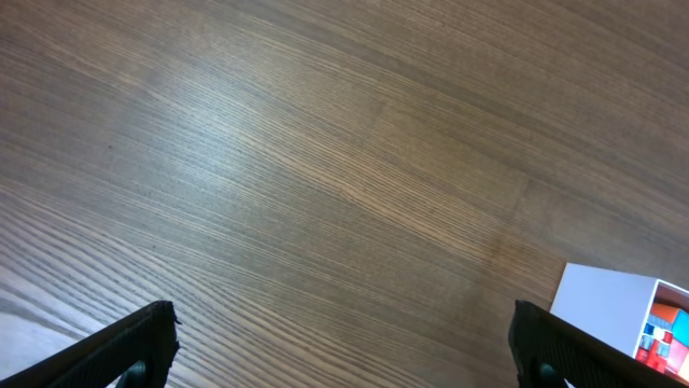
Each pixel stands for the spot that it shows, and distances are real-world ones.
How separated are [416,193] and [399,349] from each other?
0.477 feet

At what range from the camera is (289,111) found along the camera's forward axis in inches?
12.89

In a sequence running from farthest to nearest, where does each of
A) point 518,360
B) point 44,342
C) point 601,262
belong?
point 601,262 → point 44,342 → point 518,360

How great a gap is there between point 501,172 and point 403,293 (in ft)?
0.50

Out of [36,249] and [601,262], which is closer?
[36,249]

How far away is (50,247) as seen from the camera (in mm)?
298

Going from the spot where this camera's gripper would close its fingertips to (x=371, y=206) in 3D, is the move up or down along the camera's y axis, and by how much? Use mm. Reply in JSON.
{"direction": "up", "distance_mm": 23}

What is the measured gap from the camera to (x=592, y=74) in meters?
0.36

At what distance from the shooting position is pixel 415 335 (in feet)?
1.06

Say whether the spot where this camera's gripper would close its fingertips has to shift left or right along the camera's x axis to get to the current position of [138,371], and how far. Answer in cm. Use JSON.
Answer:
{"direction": "left", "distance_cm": 4.8}

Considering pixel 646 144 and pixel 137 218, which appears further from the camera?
pixel 646 144

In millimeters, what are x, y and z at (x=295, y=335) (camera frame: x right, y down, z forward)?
(-45, 126, 313)

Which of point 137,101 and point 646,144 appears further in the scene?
point 646,144

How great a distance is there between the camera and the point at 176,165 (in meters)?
0.31

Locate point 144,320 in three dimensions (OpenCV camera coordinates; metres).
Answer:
(-0.047, 0.029, 0.081)

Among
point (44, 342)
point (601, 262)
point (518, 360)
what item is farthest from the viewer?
point (601, 262)

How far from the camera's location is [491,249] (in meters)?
0.34

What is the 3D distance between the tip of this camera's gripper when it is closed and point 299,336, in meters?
0.24

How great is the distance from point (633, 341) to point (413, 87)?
0.27m

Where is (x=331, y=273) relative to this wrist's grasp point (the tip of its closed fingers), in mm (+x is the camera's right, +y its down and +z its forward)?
(-12, 37, 224)

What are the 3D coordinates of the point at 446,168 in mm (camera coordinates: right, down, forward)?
(98, -26, 338)

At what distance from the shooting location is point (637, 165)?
0.36 m

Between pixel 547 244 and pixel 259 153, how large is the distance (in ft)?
0.96

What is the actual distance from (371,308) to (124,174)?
253mm

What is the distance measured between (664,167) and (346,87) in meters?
0.34

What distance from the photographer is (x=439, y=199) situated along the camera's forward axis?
33.5 cm

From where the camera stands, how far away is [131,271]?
0.30 meters
